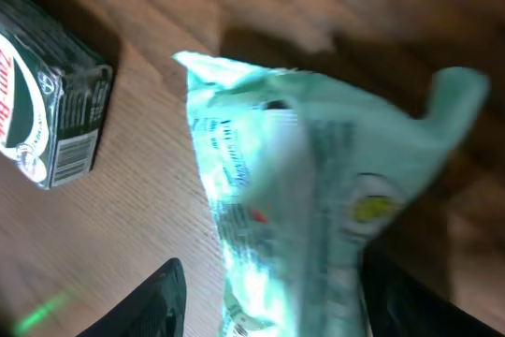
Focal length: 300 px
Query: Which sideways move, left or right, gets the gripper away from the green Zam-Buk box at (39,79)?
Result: right
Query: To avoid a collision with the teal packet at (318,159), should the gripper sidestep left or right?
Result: left
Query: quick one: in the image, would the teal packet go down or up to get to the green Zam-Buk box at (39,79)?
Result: up
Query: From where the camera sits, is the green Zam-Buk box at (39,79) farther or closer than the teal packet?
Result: farther
